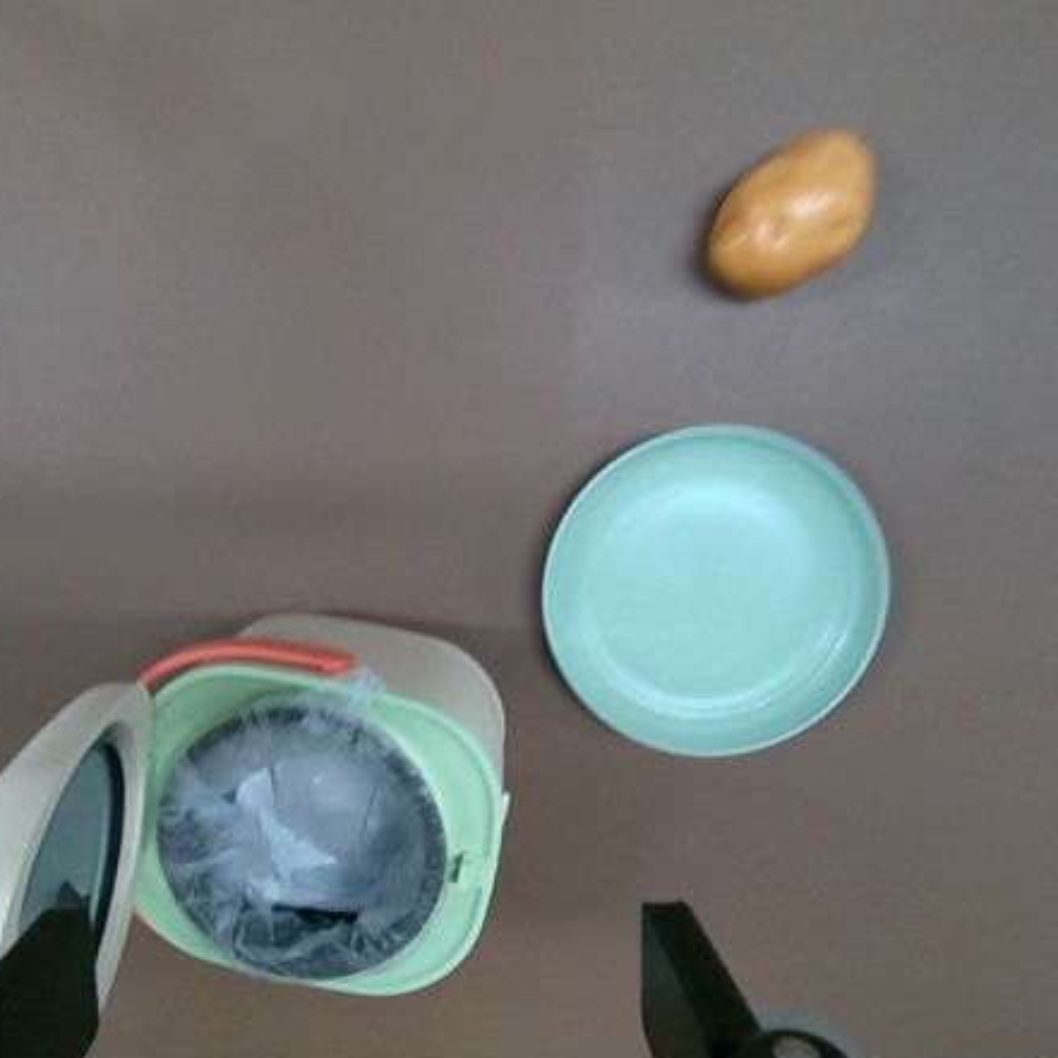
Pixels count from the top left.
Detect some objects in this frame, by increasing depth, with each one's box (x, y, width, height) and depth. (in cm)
- clear plastic bag: [158, 672, 288, 307], 42.6 cm
- brown potato: [708, 130, 168, 167], 47.5 cm
- turquoise plate: [542, 425, 348, 331], 56.2 cm

